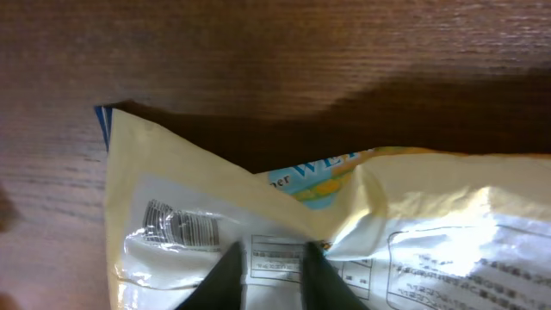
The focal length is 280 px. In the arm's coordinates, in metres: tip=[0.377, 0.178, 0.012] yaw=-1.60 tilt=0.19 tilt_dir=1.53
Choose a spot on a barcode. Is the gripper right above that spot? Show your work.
Barcode: at (179, 226)
Spot straight below the gripper: (272, 256)
Offset right in the image ~ -0.030 m
Offset up in the image ~ 0.011 m
Image right, in the arm's axes = (cos(yaw), sin(yaw)) = (cos(-1.60), sin(-1.60)) = (-0.029, -1.000)
Image up, in the arm's axes = (-sin(yaw), cos(yaw)) = (1.000, -0.029)
Move = offset right * image right + offset up * image up = -0.030 * (-0.029, -1.000) + 0.011 * (1.000, -0.029) = (0.012, 0.030) m
Goal = tip + move = (0.377, 0.178) + (0.012, 0.030) = (0.389, 0.208) m
Length of the move = sqrt(0.012**2 + 0.030**2) = 0.032 m
Lined up (within 0.02 m)? 0.032 >= 0.02, so no
